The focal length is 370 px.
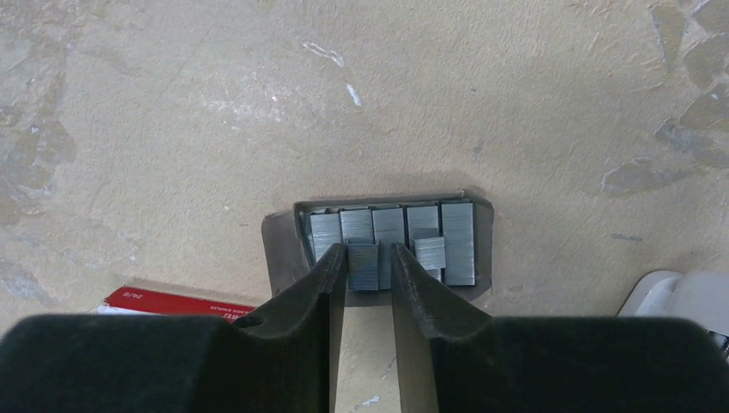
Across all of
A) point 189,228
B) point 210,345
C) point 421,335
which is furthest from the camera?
point 189,228

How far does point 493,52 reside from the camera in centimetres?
13.9

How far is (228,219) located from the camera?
160 mm

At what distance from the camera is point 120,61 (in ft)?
0.482

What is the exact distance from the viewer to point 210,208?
16.0 cm

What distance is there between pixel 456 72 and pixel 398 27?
0.090 feet

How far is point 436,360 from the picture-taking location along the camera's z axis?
1.94 inches

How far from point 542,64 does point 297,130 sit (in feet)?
0.319

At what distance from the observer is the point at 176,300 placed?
0.547 feet

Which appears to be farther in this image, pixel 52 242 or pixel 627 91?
pixel 52 242

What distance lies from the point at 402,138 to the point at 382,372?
10.7cm

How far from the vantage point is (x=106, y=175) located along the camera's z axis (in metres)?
0.159

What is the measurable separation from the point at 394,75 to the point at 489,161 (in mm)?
50

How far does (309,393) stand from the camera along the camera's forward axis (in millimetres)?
68

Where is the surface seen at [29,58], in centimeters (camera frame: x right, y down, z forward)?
(-13.8, -6.2, 14.9)

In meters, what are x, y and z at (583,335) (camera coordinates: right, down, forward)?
(0.019, 0.011, 0.034)

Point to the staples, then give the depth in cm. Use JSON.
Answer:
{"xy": [391, 232], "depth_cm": 14.9}

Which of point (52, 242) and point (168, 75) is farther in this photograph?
point (52, 242)
